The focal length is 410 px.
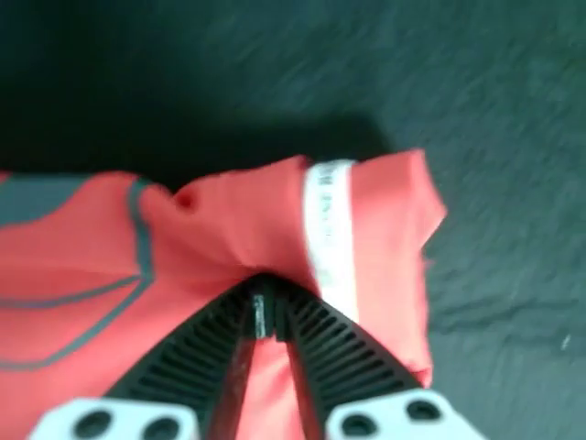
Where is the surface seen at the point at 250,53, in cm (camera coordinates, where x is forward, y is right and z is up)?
(13.1, -1.2, 5.0)

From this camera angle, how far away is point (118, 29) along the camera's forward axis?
5.16 inches

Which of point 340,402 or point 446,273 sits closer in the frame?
point 340,402

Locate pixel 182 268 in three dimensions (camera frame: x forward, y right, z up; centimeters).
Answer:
(13.7, -3.5, -1.8)

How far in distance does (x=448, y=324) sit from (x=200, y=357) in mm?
99

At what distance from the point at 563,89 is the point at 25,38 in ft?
0.573

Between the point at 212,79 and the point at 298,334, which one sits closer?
the point at 298,334

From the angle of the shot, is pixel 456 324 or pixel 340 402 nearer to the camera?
pixel 340 402

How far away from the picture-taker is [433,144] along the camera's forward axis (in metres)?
0.139

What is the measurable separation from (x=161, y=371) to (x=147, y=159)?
76mm

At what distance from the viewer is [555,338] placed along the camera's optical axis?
0.156 meters

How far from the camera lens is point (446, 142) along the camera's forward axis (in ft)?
0.458

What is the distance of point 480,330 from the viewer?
15.4cm

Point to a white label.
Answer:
[328,228]

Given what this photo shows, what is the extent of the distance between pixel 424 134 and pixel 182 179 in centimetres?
8.2

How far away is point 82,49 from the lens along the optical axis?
13.2cm

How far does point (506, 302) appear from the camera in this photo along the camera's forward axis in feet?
0.499

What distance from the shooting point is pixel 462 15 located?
0.434 ft
